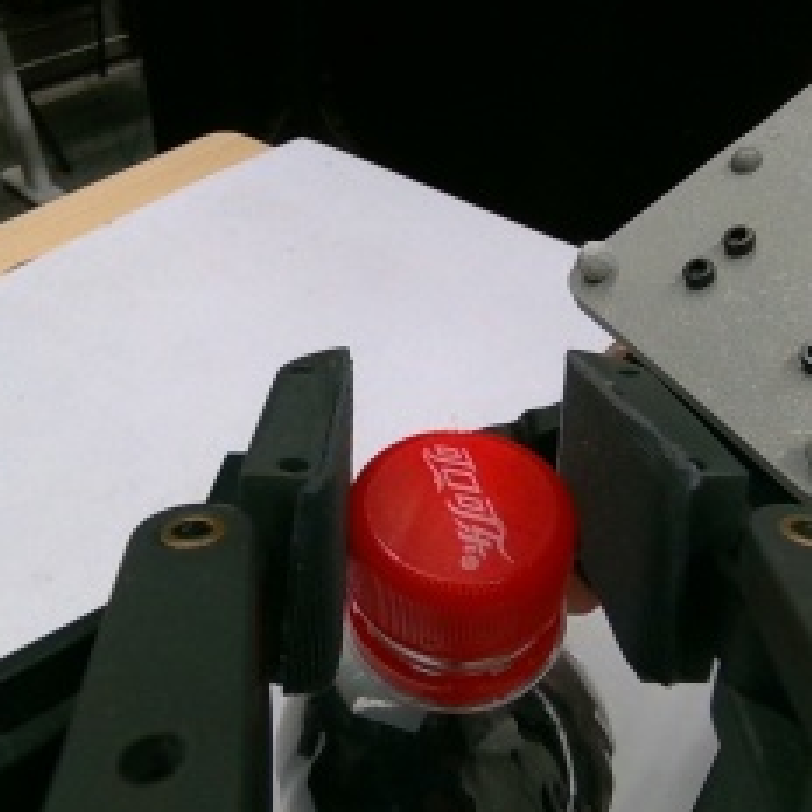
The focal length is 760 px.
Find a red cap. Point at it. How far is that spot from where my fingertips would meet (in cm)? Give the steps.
Where the fingertips would meet: at (473, 423), depth ≈ 11.2 cm
Red cap: at (460, 530), depth ≈ 9.1 cm
Forward = object depth - fingertip depth = 9.1 - 11.2 = -2.1 cm
Right of the fingertips ≈ -0.3 cm
Down from the fingertips ≈ 1.3 cm
Total distance = sqrt(forward^2 + right^2 + down^2) = sqrt((-2.1)^2 + (-0.3)^2 + 1.3^2) = 2.5 cm
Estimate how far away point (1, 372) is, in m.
0.425
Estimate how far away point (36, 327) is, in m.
0.453
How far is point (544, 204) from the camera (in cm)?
104.0
